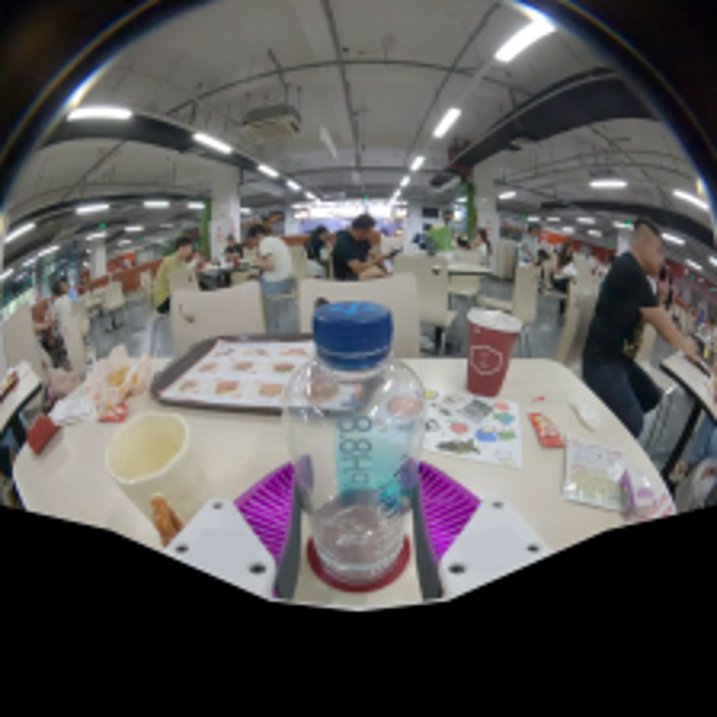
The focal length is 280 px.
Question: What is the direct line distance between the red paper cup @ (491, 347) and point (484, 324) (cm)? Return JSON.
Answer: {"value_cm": 3.4}

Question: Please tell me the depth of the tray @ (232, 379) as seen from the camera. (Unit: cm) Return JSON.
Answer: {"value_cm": 46.6}

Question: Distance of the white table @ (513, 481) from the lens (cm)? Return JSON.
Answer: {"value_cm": 25.6}

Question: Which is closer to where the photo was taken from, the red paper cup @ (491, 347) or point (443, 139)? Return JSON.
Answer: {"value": "red paper cup @ (491, 347)"}

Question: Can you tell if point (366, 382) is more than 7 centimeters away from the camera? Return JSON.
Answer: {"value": true}

